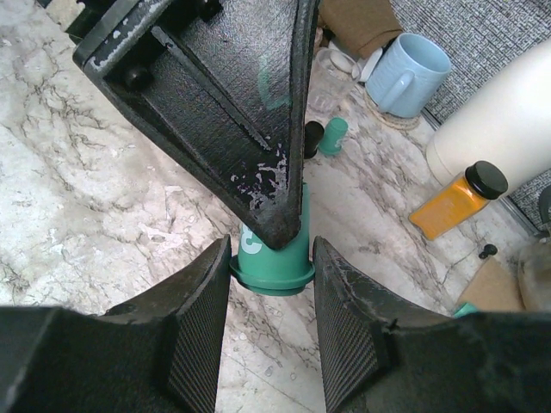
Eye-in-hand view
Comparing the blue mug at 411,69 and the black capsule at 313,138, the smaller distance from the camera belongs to the black capsule.
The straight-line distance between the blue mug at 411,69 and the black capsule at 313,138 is 19.4 cm.
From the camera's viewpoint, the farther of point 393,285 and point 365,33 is point 365,33.
